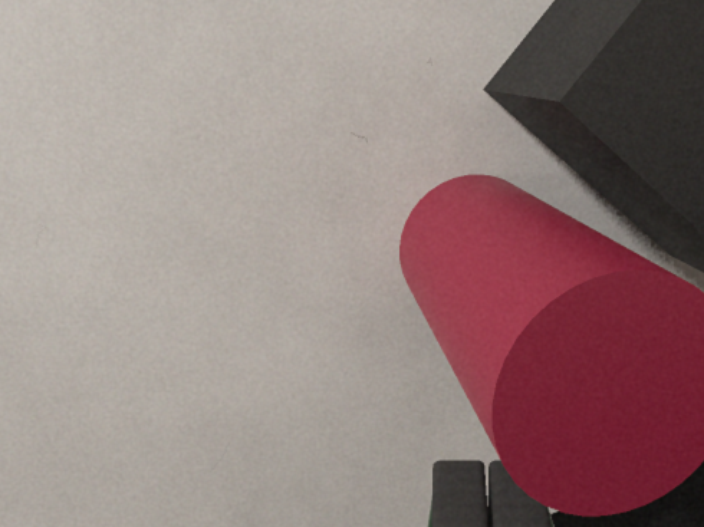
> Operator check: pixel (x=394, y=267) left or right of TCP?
Compared with the jaws, pixel (x=394, y=267) is off to the left.
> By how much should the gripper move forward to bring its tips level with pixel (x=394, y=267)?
To be level with pixel (x=394, y=267), the gripper must still advance 37 mm.
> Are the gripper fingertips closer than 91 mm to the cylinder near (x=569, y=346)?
yep
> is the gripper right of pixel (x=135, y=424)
yep
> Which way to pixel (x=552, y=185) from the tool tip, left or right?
Measured against the claw, pixel (x=552, y=185) lies right.
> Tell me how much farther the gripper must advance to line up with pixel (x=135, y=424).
The along-axis distance from the fingertips to pixel (x=135, y=424) works out to 20 mm.
